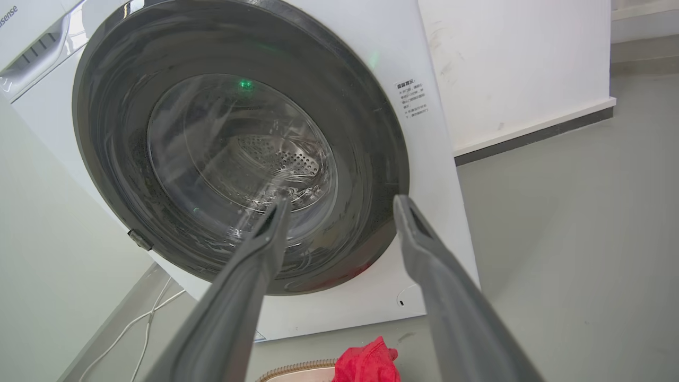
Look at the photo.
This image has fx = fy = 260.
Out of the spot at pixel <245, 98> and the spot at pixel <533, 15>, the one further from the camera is the spot at pixel <533, 15>.
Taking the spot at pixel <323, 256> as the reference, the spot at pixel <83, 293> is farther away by 55cm.
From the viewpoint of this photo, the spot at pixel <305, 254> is 46cm away.
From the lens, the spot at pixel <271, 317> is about 66cm away.
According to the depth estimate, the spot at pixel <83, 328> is 101cm from the camera.
